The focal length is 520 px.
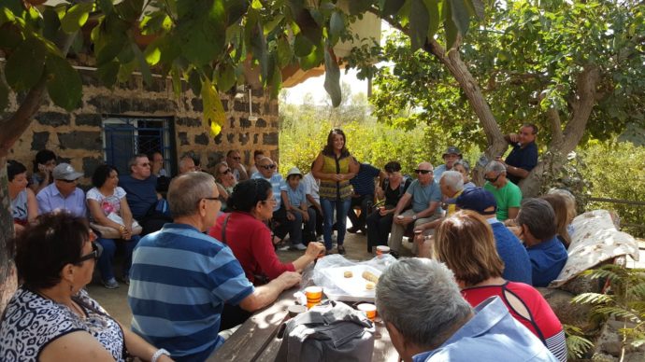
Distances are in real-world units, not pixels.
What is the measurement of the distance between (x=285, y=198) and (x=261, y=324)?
4.44 meters

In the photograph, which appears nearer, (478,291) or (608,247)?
(478,291)

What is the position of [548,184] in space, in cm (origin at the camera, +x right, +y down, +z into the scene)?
(286, 4, 656)

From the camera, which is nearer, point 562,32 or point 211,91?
point 211,91

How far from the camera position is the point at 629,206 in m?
11.0

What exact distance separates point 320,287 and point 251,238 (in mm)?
588

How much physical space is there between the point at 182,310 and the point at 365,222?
542 centimetres

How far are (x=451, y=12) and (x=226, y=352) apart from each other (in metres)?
1.72

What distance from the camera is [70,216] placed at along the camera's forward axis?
2.04 m

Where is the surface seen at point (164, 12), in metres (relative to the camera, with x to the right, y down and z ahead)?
(-0.64, -0.68, 2.09)

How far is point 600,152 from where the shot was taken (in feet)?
41.9

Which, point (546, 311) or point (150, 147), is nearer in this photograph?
point (546, 311)

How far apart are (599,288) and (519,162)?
3.50 m

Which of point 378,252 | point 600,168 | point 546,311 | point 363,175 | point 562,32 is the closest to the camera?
point 546,311

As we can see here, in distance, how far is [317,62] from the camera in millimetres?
1875

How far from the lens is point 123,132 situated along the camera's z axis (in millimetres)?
6605

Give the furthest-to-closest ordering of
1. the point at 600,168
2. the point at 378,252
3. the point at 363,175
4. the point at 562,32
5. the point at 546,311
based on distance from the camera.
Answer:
the point at 600,168 → the point at 363,175 → the point at 562,32 → the point at 378,252 → the point at 546,311

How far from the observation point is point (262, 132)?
876cm

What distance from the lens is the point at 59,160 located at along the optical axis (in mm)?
5883

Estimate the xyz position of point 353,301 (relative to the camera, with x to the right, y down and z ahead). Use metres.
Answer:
(0.17, 0.67, 2.88)

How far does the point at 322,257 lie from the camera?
11.4 feet

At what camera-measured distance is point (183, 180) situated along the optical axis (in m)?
2.62

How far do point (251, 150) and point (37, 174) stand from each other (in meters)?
3.57
